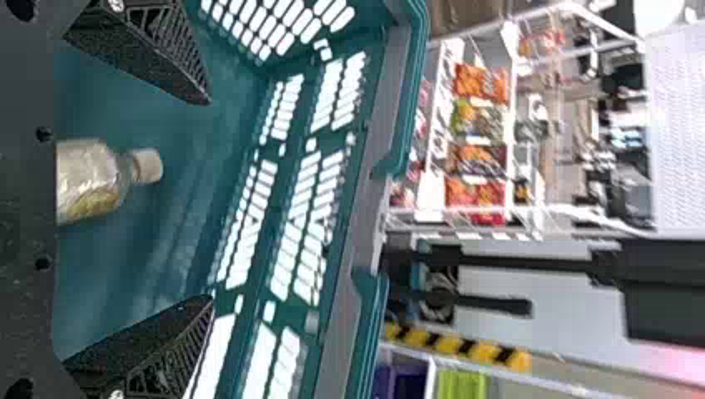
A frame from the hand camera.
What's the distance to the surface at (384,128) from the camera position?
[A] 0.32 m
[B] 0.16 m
A
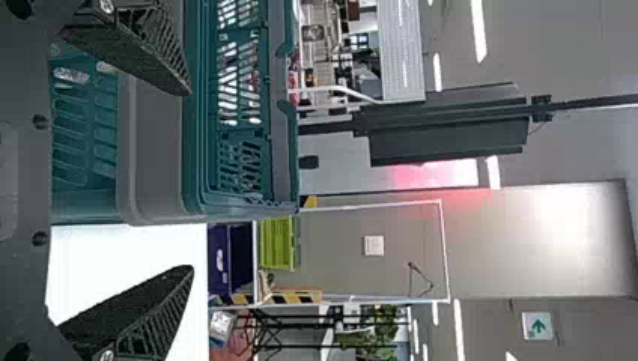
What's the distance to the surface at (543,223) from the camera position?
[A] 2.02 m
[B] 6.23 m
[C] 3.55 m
A
